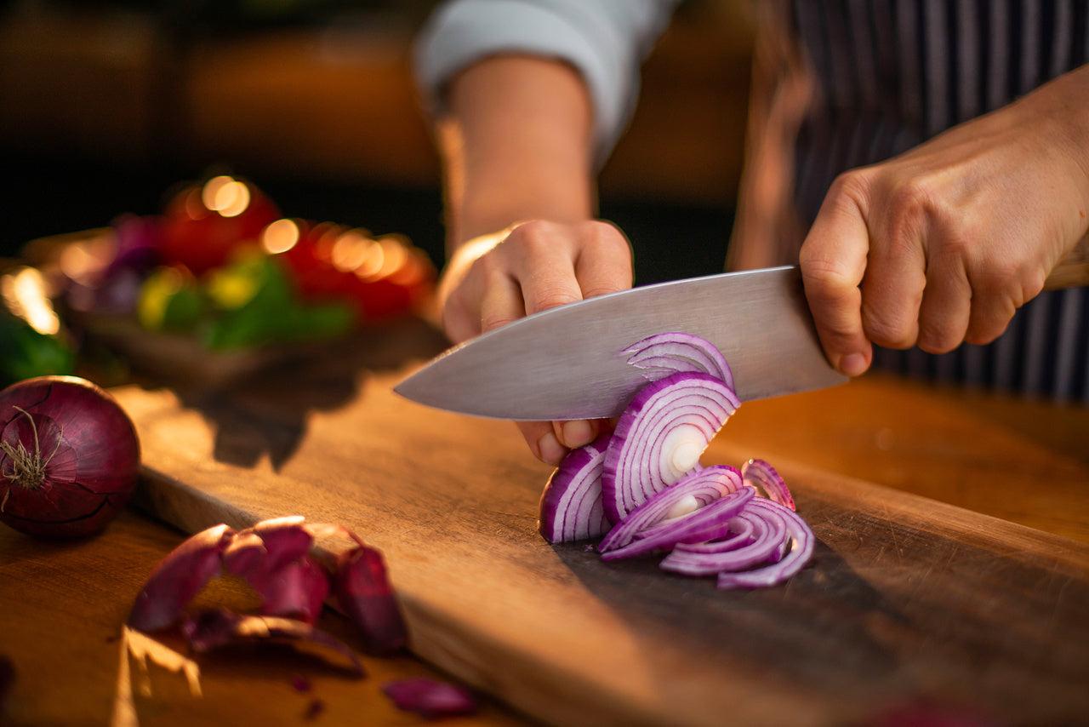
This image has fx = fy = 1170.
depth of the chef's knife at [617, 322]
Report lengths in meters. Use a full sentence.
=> Looking through the camera, the chef's knife at [617, 322] is about 0.465 m away.
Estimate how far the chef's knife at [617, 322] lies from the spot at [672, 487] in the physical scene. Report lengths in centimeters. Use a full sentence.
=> The direct distance between the spot at [672, 487] and the chef's knife at [617, 322] works out to 6.9 cm.
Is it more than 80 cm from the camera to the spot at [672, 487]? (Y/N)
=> N
